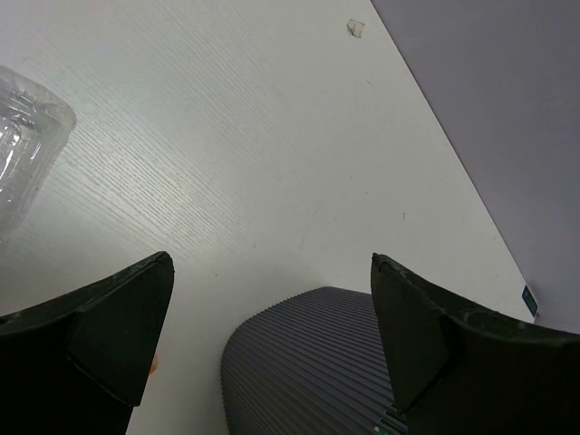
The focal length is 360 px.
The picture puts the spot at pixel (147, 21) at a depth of 31 cm.
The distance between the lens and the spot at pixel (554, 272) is 73 cm.
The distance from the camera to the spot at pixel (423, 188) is 56 cm.
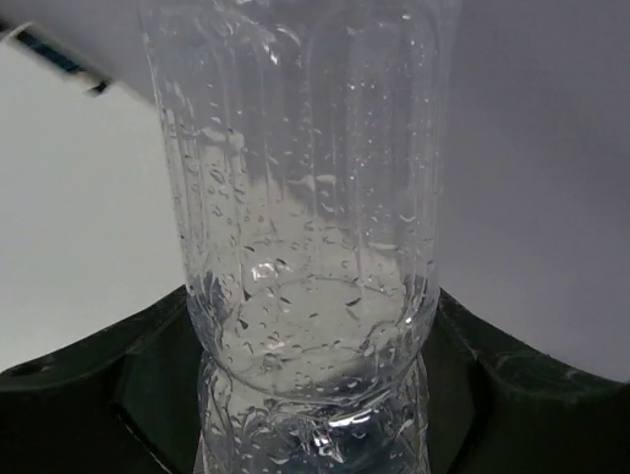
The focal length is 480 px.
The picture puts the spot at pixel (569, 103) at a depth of 52 cm.
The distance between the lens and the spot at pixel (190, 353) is 12 cm.
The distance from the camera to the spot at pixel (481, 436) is 8 cm.
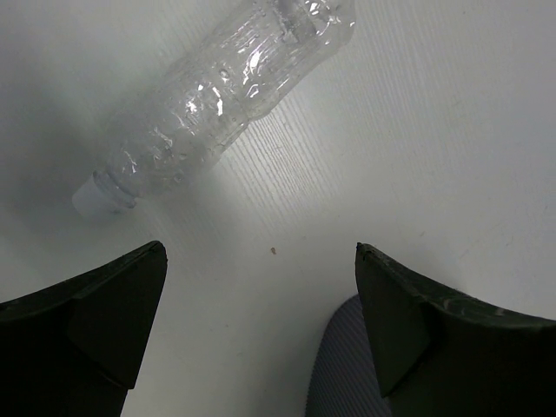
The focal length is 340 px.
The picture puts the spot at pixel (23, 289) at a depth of 25 cm.
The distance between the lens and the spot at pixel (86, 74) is 22 cm.
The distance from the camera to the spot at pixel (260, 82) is 25 cm.
